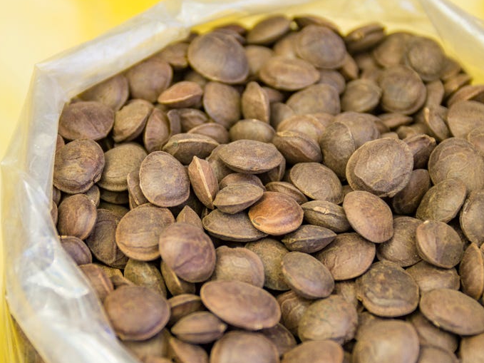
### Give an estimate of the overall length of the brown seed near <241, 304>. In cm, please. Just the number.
1.9

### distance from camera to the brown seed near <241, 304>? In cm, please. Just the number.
19.1

